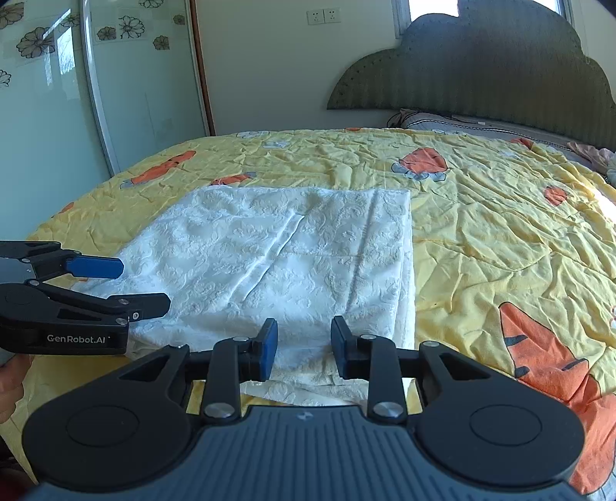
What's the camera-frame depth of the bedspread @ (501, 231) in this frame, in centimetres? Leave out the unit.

26.7

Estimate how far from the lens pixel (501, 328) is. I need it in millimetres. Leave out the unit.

170

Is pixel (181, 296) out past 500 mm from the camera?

no

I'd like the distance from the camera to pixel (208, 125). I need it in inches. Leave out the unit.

60.2

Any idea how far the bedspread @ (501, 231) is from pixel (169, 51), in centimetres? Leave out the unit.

159.8

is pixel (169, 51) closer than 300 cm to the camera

yes

